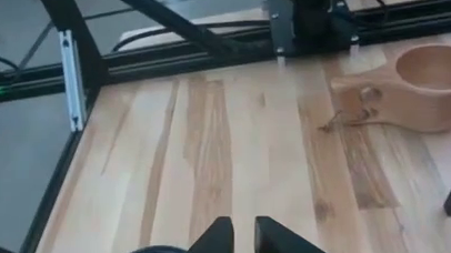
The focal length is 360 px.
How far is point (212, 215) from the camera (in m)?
0.401
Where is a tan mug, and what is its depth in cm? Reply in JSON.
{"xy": [418, 93], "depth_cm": 37.4}
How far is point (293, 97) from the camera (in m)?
0.500
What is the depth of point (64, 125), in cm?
57.7
